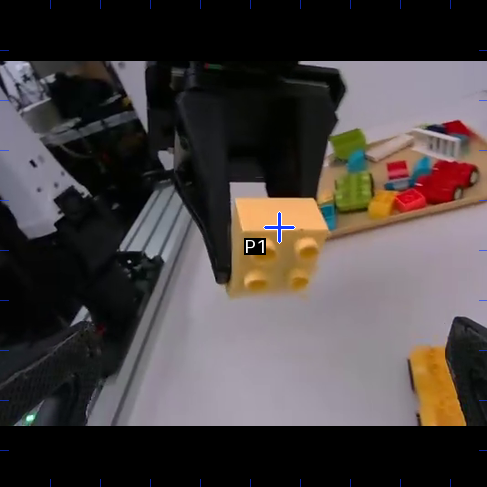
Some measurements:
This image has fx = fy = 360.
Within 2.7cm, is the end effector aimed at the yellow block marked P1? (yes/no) Yes.
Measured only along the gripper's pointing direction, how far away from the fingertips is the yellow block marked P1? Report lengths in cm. 4cm.
